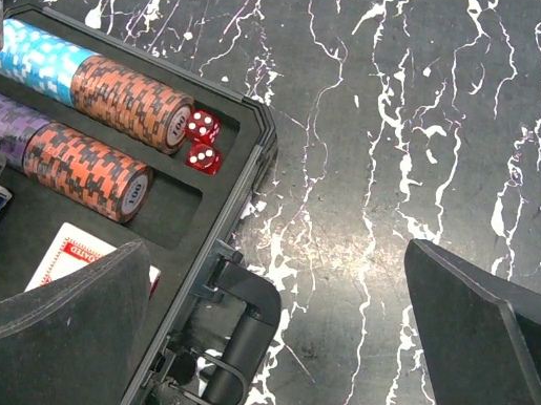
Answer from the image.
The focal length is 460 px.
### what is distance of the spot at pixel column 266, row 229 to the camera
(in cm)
32.8 cm

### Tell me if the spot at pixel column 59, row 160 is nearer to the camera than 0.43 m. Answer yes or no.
yes

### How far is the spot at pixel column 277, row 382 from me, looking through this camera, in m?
0.308 m

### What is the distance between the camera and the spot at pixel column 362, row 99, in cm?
34.2 cm

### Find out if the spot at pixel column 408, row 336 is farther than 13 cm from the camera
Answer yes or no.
yes

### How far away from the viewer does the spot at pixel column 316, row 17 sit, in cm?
35.8 cm

